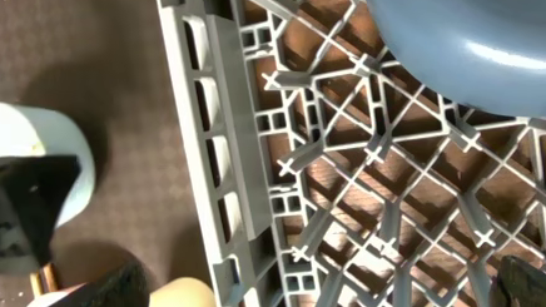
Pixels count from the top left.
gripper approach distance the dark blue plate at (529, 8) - 127 mm
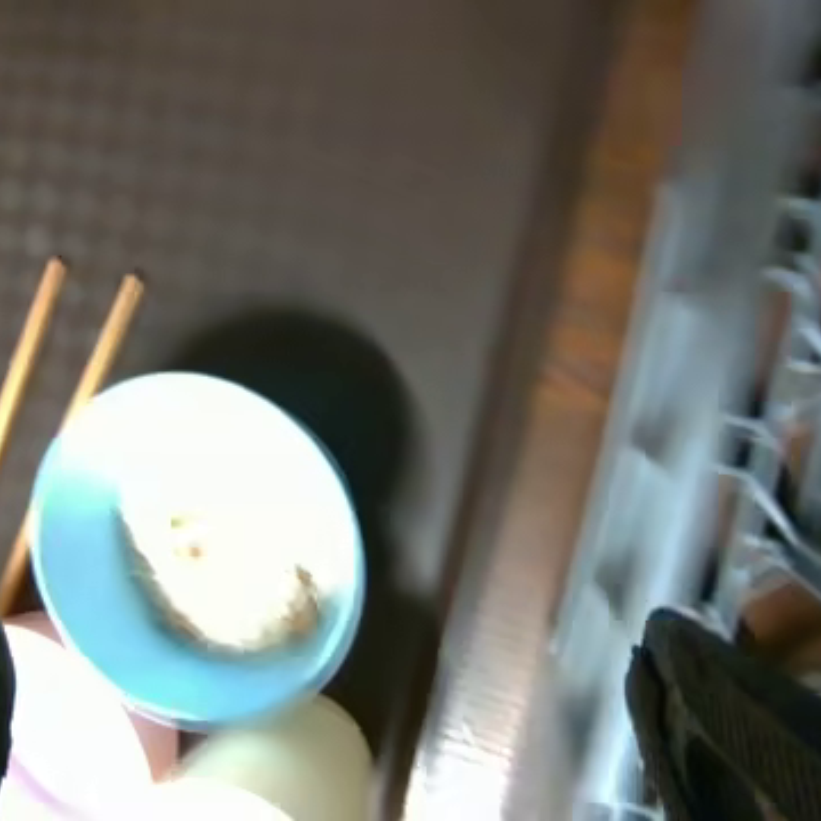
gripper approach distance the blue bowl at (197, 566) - 160 mm
